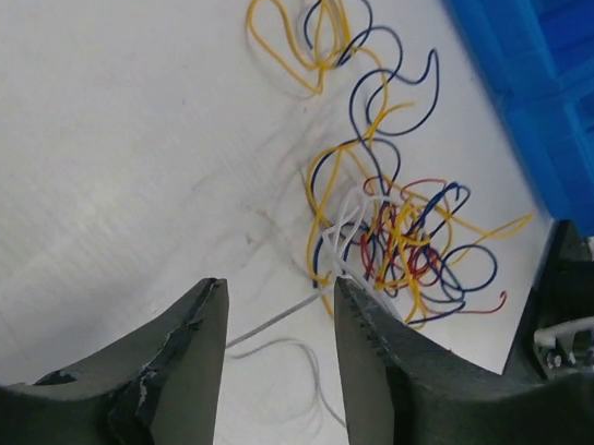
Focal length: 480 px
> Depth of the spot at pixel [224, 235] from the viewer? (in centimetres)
21.9 cm
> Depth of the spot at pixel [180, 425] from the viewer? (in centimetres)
8.0 cm
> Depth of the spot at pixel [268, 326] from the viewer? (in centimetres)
22.8 cm
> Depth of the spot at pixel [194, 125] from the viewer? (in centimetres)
21.7 cm
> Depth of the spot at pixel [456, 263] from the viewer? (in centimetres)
35.2 cm
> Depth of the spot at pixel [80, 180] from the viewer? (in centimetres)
17.9 cm
